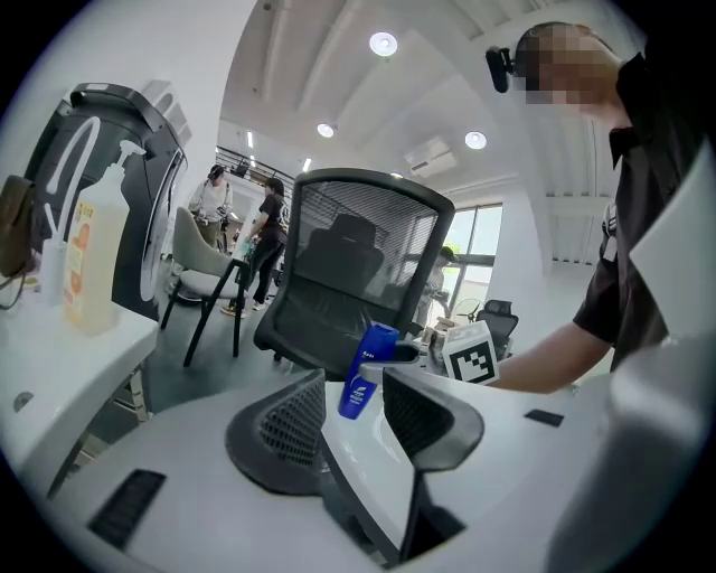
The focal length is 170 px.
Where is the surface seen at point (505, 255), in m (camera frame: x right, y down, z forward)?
(3.443, -0.713, 3.031)

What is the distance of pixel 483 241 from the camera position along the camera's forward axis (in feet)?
12.22

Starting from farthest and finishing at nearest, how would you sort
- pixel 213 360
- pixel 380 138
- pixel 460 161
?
pixel 380 138 → pixel 460 161 → pixel 213 360

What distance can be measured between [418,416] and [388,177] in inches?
17.63

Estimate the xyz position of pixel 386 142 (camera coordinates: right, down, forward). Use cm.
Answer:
(100.4, -425.8, 404.2)

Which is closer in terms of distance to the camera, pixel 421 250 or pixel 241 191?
pixel 421 250

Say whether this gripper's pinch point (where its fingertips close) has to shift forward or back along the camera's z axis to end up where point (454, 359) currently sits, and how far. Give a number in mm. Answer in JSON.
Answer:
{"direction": "forward", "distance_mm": 66}

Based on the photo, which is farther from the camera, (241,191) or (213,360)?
(241,191)

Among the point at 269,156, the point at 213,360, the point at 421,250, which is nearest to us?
the point at 421,250

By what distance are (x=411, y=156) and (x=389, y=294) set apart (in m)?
5.61

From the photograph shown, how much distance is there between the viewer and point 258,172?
15.223ft

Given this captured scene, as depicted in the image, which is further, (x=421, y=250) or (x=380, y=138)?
(x=380, y=138)

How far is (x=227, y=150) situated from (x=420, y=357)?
731.2 cm

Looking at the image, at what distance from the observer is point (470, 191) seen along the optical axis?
382.1cm

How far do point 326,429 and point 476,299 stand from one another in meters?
4.25

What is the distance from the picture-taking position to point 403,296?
1.522 feet

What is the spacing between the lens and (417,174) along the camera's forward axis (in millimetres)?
4638

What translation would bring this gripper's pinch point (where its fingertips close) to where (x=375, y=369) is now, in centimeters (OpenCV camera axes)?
(2.4, 6.1, 11.0)

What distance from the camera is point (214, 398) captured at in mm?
57

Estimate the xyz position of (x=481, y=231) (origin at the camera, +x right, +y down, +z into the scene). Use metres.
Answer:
(3.502, -1.527, 3.824)

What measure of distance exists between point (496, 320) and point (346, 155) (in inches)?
241.88

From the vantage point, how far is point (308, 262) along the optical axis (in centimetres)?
53.8

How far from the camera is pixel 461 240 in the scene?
433.1 centimetres

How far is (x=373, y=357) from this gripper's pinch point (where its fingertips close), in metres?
0.16

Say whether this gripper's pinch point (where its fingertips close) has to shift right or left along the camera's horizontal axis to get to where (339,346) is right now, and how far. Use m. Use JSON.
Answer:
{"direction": "left", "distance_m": 0.047}

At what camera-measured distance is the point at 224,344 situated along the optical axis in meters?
1.02

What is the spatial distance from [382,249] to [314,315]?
29.6 cm
